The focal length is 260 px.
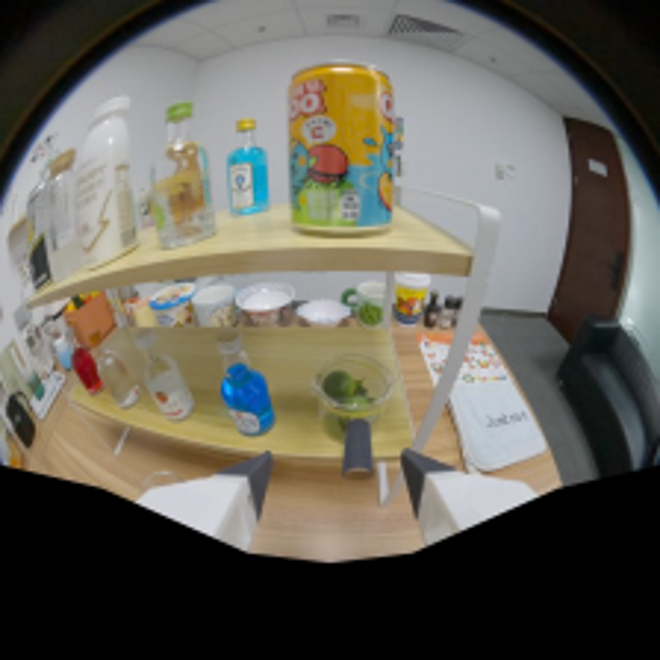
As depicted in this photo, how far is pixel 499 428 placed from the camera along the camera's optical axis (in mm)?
351

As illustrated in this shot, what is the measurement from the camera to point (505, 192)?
4.979ft

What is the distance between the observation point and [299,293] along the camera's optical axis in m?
2.160

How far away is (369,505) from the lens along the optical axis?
0.289 metres

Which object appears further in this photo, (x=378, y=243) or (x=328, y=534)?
(x=328, y=534)

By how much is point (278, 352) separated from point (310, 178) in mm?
243

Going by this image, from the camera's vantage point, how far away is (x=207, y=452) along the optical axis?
351mm

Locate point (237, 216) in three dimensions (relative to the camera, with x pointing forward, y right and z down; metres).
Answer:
(0.203, -0.083, -0.103)

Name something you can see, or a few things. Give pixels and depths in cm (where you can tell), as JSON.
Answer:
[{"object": "round blue bottle", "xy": [246, 399], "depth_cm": 18.7}, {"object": "small blue bottle", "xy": [246, 169], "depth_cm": 17.9}, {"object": "white jug", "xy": [107, 184]}, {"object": "clear bottle", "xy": [181, 184]}, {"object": "big yellow can", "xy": [343, 148], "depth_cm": 8.9}]

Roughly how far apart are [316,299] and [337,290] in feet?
0.638

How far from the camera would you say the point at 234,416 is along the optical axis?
0.197 metres

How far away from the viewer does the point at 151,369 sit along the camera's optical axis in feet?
0.613

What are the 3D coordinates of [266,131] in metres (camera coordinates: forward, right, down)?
(1.388, -0.460, -1.455)

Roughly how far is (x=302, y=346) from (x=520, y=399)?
0.444 m

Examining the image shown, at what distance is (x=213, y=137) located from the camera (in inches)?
54.41

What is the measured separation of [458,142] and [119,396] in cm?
224.4

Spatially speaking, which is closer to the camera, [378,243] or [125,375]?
[378,243]

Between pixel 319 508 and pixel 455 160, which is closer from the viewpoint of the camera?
pixel 319 508
